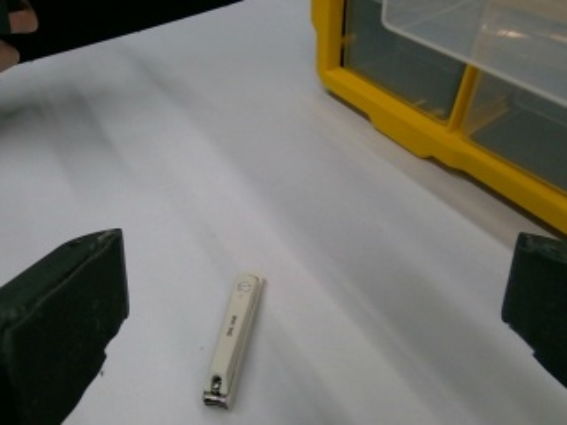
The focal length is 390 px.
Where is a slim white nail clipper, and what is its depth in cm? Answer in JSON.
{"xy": [220, 388], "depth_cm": 17.1}
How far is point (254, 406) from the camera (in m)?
0.174
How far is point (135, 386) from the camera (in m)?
0.182
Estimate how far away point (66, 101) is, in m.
0.364
